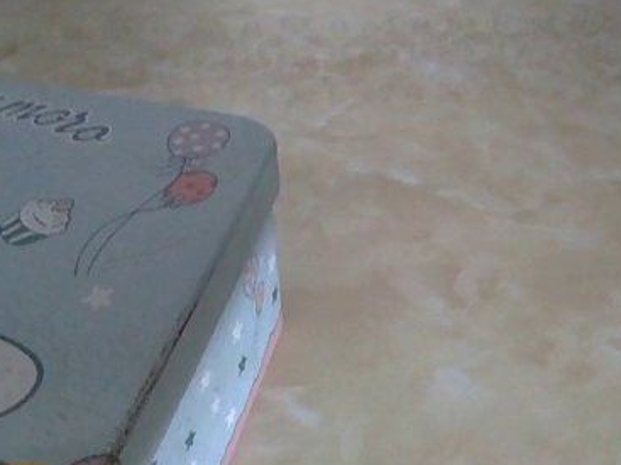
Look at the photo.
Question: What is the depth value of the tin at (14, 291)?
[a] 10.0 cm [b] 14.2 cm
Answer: b

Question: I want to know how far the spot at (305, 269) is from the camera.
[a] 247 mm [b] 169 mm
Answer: a

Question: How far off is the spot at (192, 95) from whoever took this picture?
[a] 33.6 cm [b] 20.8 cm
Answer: a

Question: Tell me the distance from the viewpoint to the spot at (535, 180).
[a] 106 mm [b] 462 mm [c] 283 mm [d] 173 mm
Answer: c

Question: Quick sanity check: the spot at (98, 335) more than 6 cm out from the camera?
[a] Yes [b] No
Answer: a

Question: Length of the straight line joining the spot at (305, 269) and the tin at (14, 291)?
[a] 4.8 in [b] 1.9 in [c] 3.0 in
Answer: a

